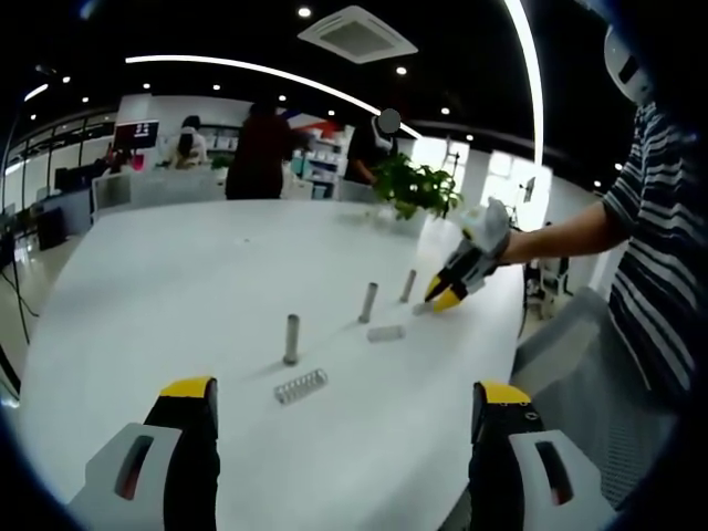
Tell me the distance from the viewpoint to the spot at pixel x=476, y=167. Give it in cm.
424.1cm
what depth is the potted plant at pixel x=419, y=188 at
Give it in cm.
83.3cm
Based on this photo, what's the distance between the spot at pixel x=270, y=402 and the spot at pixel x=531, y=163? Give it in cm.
548.0cm
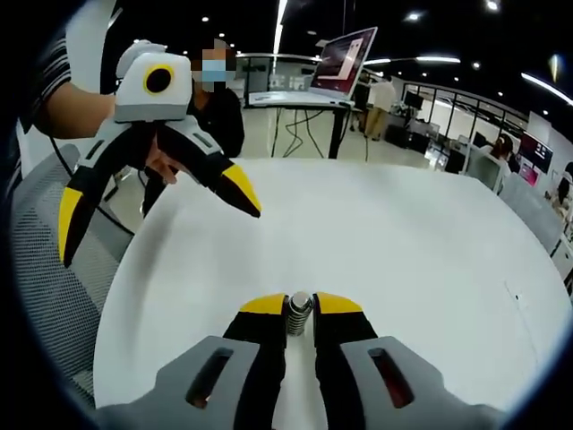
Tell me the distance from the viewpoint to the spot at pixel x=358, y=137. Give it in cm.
422.2cm
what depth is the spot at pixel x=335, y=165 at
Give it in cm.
44.7cm
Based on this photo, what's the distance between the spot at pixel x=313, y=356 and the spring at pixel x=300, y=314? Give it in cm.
5.1cm
